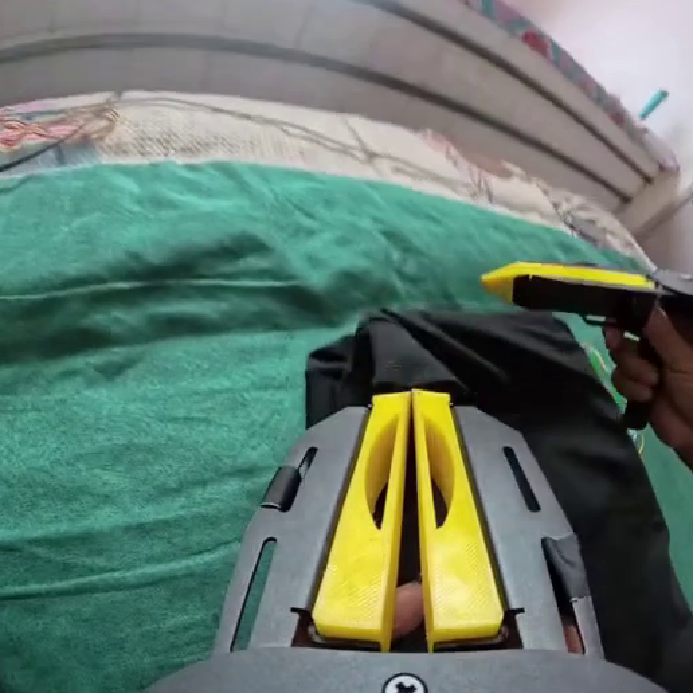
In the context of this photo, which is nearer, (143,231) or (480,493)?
(480,493)

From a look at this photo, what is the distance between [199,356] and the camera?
28.0 cm

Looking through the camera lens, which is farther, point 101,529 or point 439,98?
point 439,98

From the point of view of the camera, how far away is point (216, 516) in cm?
21.4

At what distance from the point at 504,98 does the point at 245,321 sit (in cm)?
153.8

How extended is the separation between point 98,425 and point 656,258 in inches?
114.02

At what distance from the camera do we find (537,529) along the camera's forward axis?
0.07 m

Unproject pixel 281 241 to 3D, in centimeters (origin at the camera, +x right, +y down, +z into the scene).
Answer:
(-6.2, -9.8, 35.1)

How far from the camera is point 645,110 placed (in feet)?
5.72

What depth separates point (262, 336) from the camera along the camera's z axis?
310mm

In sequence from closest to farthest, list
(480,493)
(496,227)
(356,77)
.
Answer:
(480,493), (496,227), (356,77)

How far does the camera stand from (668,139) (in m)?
1.75

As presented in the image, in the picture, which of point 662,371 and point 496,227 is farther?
point 496,227

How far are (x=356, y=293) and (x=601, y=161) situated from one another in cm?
217.0

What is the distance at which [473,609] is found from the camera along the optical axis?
0.06 meters

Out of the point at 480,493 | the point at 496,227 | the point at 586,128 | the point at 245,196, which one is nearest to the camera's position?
the point at 480,493

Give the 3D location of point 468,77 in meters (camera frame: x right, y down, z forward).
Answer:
(0.390, -1.011, 1.167)

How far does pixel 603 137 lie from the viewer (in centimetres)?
152.4

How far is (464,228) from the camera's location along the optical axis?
48.9cm

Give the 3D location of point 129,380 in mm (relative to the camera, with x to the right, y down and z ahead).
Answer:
(-156, 19, 250)

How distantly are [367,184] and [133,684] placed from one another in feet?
1.71

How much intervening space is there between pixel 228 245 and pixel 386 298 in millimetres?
159

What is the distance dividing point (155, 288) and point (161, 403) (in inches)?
3.71
